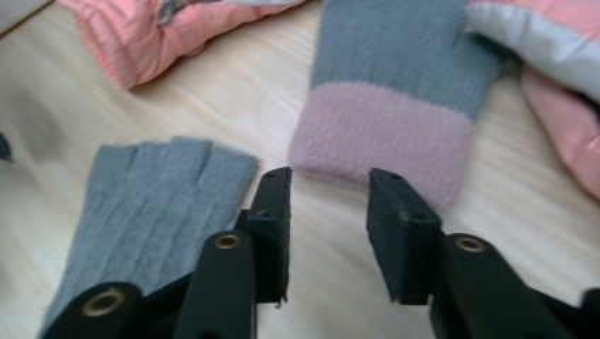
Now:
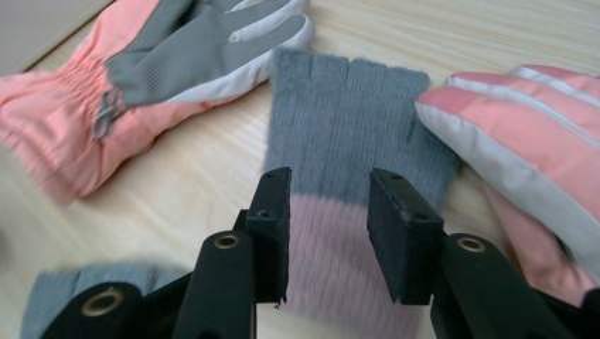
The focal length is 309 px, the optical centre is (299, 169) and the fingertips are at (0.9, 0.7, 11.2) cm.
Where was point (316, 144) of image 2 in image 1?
[366, 44]
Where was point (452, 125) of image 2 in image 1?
[504, 13]
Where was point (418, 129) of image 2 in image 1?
[462, 37]
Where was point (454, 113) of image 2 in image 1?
[509, 3]
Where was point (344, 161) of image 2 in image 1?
[393, 57]
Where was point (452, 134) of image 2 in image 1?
[502, 24]
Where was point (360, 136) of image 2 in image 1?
[407, 40]
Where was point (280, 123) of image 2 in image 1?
[330, 30]
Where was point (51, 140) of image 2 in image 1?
[122, 17]
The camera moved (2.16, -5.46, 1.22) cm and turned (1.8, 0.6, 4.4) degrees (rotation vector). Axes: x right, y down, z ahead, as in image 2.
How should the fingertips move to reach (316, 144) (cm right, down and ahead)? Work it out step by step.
In image 1: (366, 44)
Lens distortion: small
Corrected for the turn = (366, 44) rotated by (-1.8, -0.6, -4.4) degrees = (353, 51)
Disparity in y = 51 - 144 = -93 px
Pixels from centre = 51 - 169 = -118 px
Depth = (focal length × move down - pixels from centre × move ahead) / disparity = (309 × (-5.46) - (-118) × 1.22) / (-93) = (-1687.14 - (-143.96)) / (-93) = -1543.18 / (-93) = 16.6 cm
Right of the camera = (x - centre x) × depth / focal length = (316 - 299) × 16.6 / 309 = 0.9 cm
Down from the camera = (y - centre y) × depth / focal length = (144 - 169) × 16.6 / 309 = -1.3 cm
Offset = (right, down, depth) - fingertips = (0.9, -1.3, 16.6) - (0.9, 0.7, 11.2) = (0.0, -2.0, 5.4) cm
Between the fingers? no
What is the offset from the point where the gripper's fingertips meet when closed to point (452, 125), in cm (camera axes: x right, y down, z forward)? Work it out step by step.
In image 1: (504, 13)
Lens distortion: small
Corrected for the turn = (504, 13) rotated by (-1.8, -0.6, -4.4) degrees = (484, 11)
Disparity in y = 11 - 125 = -114 px
Pixels from centre = 11 - 169 = -158 px
Depth = (focal length × move down - pixels from centre × move ahead) / disparity = (309 × (-5.46) - (-158) × 1.22) / (-114) = (-1687.14 - (-192.76)) / (-114) = -1494.38 / (-114) = 13.1 cm
Right of the camera = (x - centre x) × depth / focal length = (452 - 299) × 13.1 / 309 = 6.5 cm
Down from the camera = (y - centre y) × depth / focal length = (125 - 169) × 13.1 / 309 = -1.9 cm
Offset = (right, down, depth) - fingertips = (6.5, -1.9, 13.1) - (0.9, 0.7, 11.2) = (5.6, -2.6, 1.9) cm
Between the fingers? no
